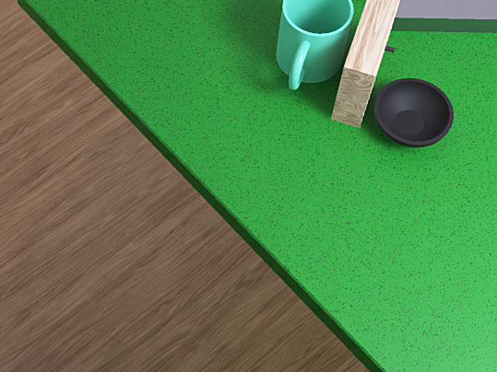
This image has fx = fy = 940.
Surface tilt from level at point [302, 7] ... 90 degrees
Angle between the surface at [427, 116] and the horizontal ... 26 degrees
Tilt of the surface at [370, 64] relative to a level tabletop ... 0 degrees
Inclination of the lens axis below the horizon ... 62 degrees
